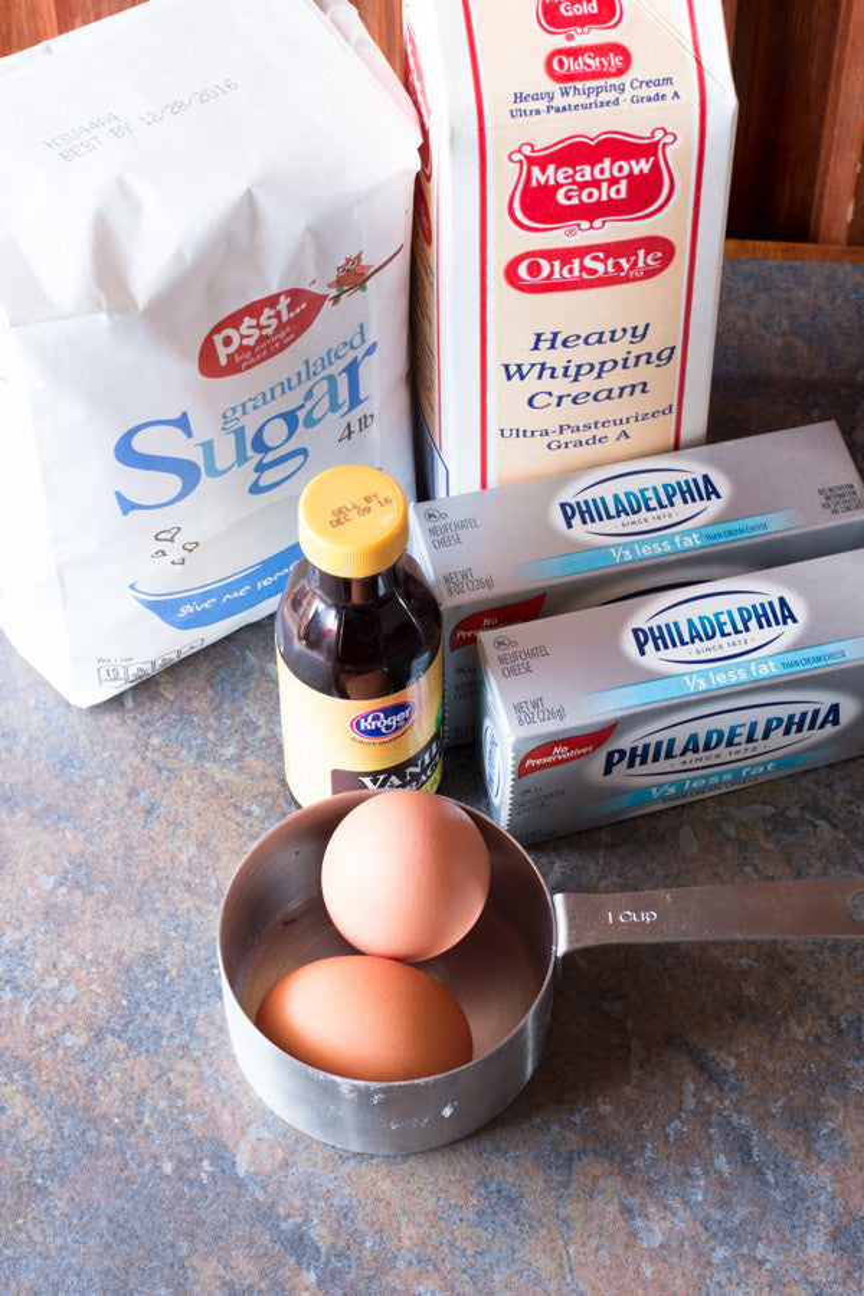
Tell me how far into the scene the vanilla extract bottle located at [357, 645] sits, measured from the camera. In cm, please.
About 63.4 centimetres.

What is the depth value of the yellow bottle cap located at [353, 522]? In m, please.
About 0.611 metres.

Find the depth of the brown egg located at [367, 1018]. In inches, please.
About 23.2 inches.

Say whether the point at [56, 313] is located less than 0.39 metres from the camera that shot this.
No.

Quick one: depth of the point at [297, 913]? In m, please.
About 0.668 metres.

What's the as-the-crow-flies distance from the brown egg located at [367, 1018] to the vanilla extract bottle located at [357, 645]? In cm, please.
About 11.3 centimetres.

